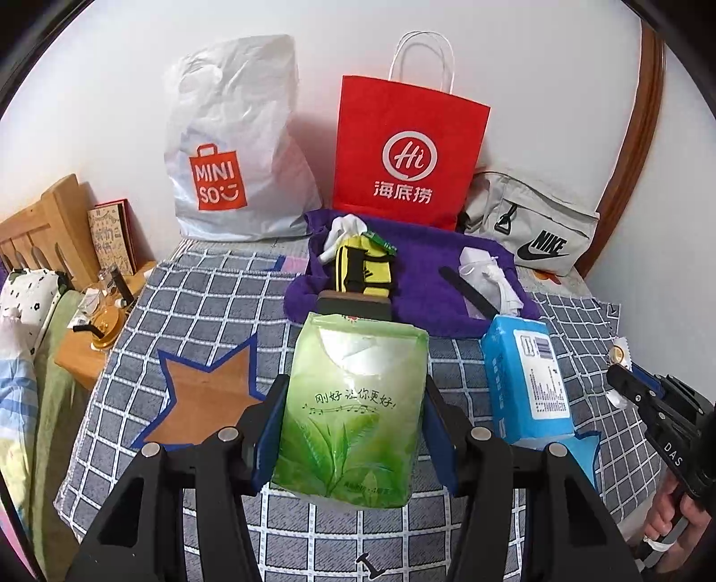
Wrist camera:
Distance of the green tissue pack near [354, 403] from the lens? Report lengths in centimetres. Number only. 9.5
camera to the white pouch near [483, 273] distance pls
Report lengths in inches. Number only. 15.2
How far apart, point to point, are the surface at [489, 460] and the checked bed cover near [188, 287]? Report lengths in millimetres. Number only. 399
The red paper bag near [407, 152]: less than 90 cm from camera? yes
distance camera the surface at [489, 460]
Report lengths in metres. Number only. 0.062
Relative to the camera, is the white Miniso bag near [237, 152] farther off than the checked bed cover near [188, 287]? no
